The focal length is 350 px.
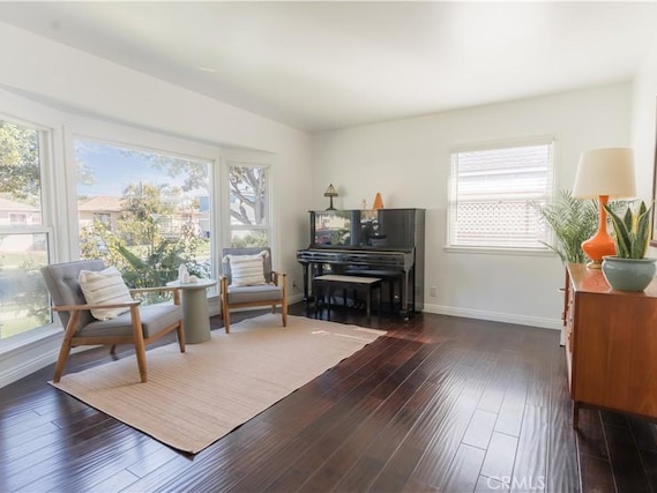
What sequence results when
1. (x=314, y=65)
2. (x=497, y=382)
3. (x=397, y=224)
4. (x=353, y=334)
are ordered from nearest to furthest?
(x=497, y=382) → (x=314, y=65) → (x=353, y=334) → (x=397, y=224)

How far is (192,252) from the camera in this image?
4285 mm

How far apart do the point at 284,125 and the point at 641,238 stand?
428 centimetres

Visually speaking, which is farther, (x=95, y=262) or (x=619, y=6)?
(x=95, y=262)

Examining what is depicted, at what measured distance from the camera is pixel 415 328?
3.86 meters

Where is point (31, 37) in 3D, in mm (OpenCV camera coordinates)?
(-2147, -1516, 2617)

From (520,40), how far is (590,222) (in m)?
1.64

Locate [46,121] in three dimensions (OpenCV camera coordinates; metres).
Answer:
(-2.29, -1.02, 2.93)

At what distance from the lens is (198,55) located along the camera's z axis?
9.57 ft

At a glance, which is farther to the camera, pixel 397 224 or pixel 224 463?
pixel 397 224

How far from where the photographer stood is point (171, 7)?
2.25 m

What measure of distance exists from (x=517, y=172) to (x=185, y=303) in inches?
151

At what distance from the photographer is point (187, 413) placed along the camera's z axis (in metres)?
2.19

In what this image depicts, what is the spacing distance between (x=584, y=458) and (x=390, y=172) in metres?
3.69

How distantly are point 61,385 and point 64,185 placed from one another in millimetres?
1637

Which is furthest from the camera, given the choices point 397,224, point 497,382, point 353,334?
point 397,224

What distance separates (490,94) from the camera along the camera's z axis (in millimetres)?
3680

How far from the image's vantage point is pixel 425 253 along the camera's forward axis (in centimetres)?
454

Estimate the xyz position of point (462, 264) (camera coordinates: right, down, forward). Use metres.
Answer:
(1.66, 0.23, 4.29)

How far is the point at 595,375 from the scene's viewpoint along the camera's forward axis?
69.5 inches

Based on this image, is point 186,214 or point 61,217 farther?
point 186,214

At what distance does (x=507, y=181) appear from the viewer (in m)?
4.00

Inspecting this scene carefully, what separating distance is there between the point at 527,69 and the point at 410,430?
3.13 m
